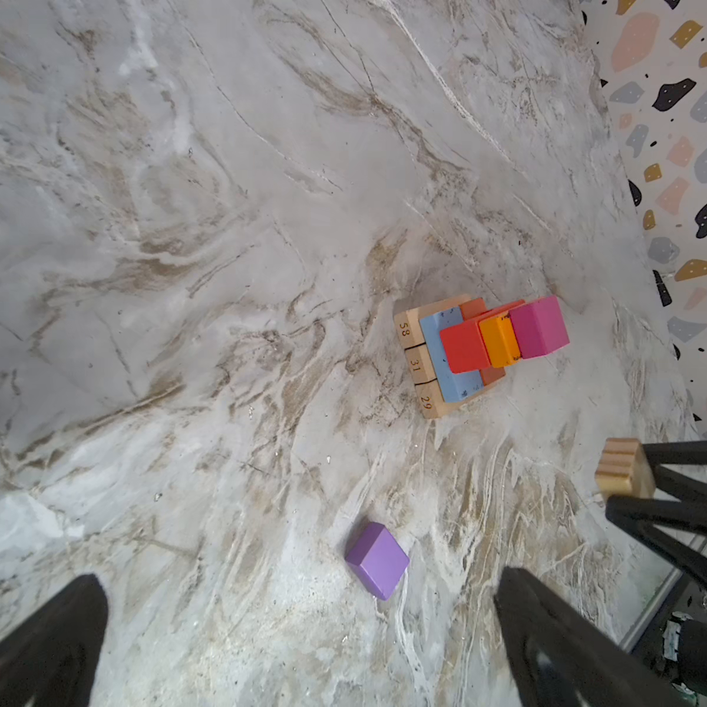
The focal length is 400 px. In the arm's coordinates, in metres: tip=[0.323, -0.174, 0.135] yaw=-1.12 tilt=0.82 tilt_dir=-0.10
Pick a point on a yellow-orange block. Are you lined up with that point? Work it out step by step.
Yellow-orange block: at (497, 332)
Where the gripper would land, going straight down: (178, 526)
Offset right in the picture ≈ 0.166 m
Offset up in the picture ≈ 0.101 m
Picture right, in the arm's axes = (cos(yaw), sin(yaw)) = (cos(-1.12), sin(-1.12)) = (0.436, -0.900)
Picture up, in the arm's axes = (-sin(yaw), cos(yaw)) = (0.900, 0.436)
Move = offset right * picture right + offset up * picture up = 0.166 * (0.436, -0.900) + 0.101 * (0.900, 0.436) = (0.163, -0.105) m
Goal = tip + move = (0.323, -0.174) + (0.163, -0.105) = (0.486, -0.279) m
Length of the move = sqrt(0.163^2 + (-0.105)^2) = 0.194 m
Lined up (within 0.02 m)? 0.194 >= 0.02, so no
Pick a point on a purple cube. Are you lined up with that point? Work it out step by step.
Purple cube: at (376, 558)
Where the gripper would land, going straight down: (178, 526)
Offset right in the picture ≈ 0.115 m
Offset up in the picture ≈ -0.024 m
Picture right, in the arm's axes = (cos(yaw), sin(yaw)) = (cos(-1.12), sin(-1.12)) = (0.436, -0.900)
Picture up, in the arm's axes = (-sin(yaw), cos(yaw)) = (0.900, 0.436)
Move = offset right * picture right + offset up * picture up = 0.115 * (0.436, -0.900) + (-0.024) * (0.900, 0.436) = (0.029, -0.114) m
Goal = tip + move = (0.323, -0.174) + (0.029, -0.114) = (0.352, -0.288) m
Length of the move = sqrt(0.029^2 + (-0.114)^2) = 0.118 m
Lined up (within 0.02 m)? 0.118 >= 0.02, so no
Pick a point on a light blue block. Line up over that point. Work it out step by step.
Light blue block: at (462, 386)
Where the gripper would land, going straight down: (178, 526)
Offset right in the picture ≈ 0.184 m
Offset up in the picture ≈ 0.078 m
Picture right, in the arm's axes = (cos(yaw), sin(yaw)) = (cos(-1.12), sin(-1.12)) = (0.436, -0.900)
Picture up, in the arm's axes = (-sin(yaw), cos(yaw)) = (0.900, 0.436)
Move = offset right * picture right + offset up * picture up = 0.184 * (0.436, -0.900) + 0.078 * (0.900, 0.436) = (0.150, -0.132) m
Goal = tip + move = (0.323, -0.174) + (0.150, -0.132) = (0.473, -0.306) m
Length of the move = sqrt(0.150^2 + (-0.132)^2) = 0.200 m
Lined up already (within 0.02 m)? 0.200 >= 0.02, so no
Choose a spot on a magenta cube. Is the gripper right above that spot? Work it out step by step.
Magenta cube: at (537, 320)
Where the gripper would land, going straight down: (178, 526)
Offset right in the picture ≈ 0.176 m
Offset up in the picture ≈ 0.104 m
Picture right, in the arm's axes = (cos(yaw), sin(yaw)) = (cos(-1.12), sin(-1.12)) = (0.436, -0.900)
Picture up, in the arm's axes = (-sin(yaw), cos(yaw)) = (0.900, 0.436)
Move = offset right * picture right + offset up * picture up = 0.176 * (0.436, -0.900) + 0.104 * (0.900, 0.436) = (0.170, -0.113) m
Goal = tip + move = (0.323, -0.174) + (0.170, -0.113) = (0.493, -0.287) m
Length of the move = sqrt(0.170^2 + (-0.113)^2) = 0.204 m
Lined up (within 0.02 m)? 0.204 >= 0.02, so no
